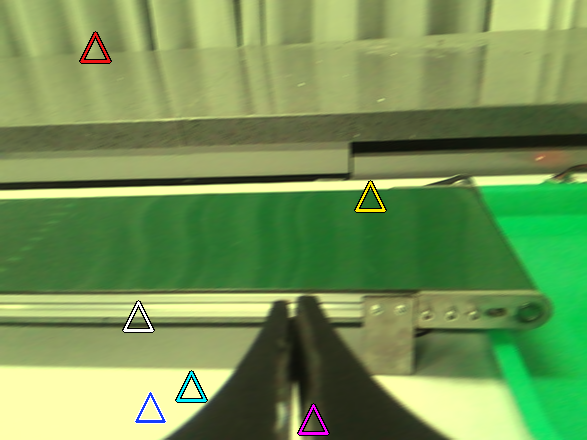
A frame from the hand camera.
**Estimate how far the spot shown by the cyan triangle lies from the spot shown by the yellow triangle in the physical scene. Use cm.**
21.7 centimeters

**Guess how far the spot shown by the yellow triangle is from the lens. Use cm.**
41.2 centimeters

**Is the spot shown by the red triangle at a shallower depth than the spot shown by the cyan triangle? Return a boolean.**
false

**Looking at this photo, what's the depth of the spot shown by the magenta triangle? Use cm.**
6.8 centimeters

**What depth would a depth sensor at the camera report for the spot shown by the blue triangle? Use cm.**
31.1 centimeters

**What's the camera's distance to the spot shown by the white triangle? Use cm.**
31.7 centimeters

